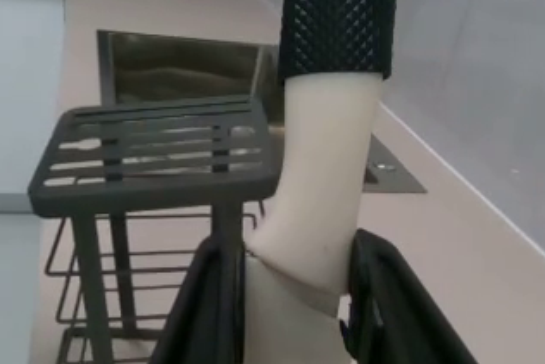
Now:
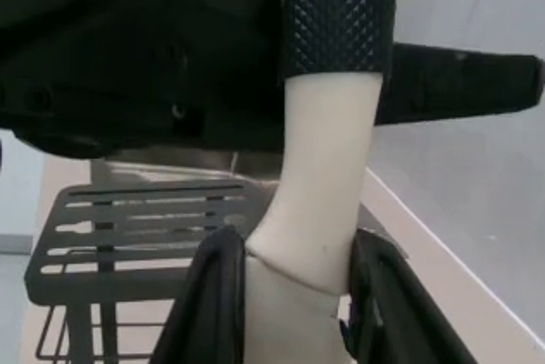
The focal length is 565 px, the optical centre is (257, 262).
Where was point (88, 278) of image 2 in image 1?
[95, 190]
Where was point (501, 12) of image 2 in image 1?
out of view
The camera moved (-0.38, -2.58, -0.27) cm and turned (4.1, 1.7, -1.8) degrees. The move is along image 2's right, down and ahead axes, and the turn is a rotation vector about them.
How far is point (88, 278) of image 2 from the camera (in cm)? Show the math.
In image 1: (95, 190)
Lens distortion: small
Without the rotation = (95, 190) rotated by (-4.1, -1.7, 1.8) degrees = (80, 225)
Parallax in y = 225 − 278 = -53 px
Pixels from centre = 225 − 262 = -37 px
Depth = (focal length × move down − pixels from centre × move ahead) ÷ parallax = (565 × (-2.58) − (-37) × (-0.27)) ÷ (-53) = (-1457.7 − 9.99) ÷ (-53) = -1467.69 ÷ (-53) = 27.7 cm
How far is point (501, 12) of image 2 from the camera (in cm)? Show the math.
In image 1: out of view, so can't triangulate
Depth by eye ≈ 76.7 cm
